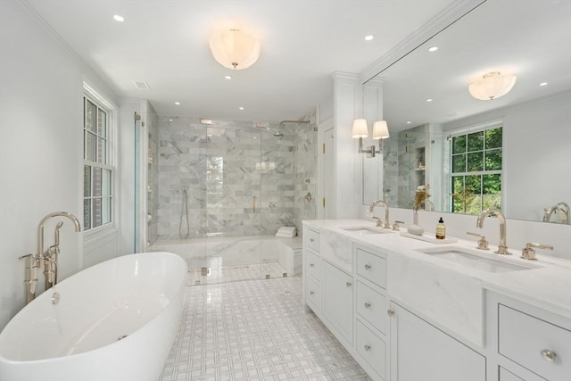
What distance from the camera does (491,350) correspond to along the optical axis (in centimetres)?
96

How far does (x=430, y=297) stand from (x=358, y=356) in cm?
88

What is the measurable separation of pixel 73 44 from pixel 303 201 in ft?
10.9

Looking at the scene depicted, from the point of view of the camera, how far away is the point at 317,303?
98.8 inches

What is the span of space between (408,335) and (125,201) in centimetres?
371

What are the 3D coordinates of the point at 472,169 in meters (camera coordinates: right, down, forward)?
(1.21, -0.14, 1.71)

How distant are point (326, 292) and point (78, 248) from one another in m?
2.45

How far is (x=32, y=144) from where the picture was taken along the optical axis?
189cm

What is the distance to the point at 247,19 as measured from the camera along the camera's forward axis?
76.5 inches

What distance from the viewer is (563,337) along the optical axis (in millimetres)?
777

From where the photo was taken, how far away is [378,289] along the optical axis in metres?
1.60

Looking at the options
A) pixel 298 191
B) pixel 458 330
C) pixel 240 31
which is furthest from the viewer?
pixel 298 191

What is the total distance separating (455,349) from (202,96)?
3650mm

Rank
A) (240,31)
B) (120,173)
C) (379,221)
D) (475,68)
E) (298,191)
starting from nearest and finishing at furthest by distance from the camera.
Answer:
(475,68), (240,31), (379,221), (120,173), (298,191)

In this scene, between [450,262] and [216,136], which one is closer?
[450,262]

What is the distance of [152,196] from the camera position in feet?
12.9

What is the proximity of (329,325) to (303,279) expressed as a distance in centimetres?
67

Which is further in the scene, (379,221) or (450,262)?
(379,221)

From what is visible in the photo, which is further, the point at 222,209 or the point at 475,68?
the point at 222,209

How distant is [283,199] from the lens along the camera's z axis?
452 cm

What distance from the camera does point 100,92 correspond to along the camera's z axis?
10.0ft

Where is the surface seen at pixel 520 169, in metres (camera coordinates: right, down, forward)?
(1.29, -0.11, 1.45)

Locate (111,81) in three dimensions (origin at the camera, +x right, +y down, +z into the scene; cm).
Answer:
(-205, -129, 312)
